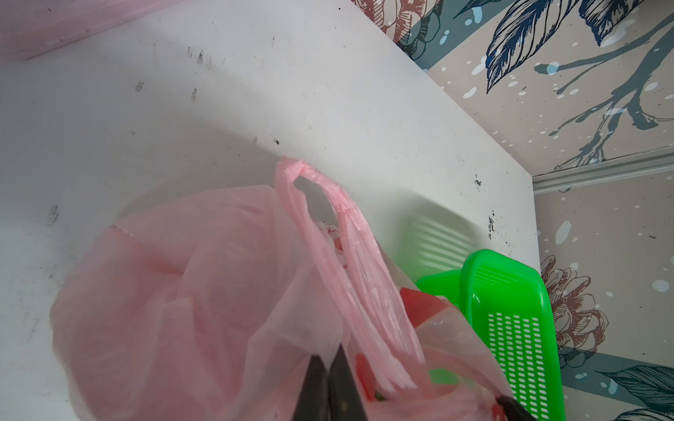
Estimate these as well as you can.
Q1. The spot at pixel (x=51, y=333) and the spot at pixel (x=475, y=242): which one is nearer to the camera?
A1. spot at pixel (x=51, y=333)

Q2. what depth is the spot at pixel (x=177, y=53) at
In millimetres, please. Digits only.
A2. 223

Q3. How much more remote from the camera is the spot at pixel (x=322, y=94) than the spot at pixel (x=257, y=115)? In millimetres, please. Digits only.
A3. 60

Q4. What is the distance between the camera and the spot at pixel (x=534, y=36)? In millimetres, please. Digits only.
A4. 439

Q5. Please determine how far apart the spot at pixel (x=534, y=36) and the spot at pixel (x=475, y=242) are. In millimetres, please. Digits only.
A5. 342

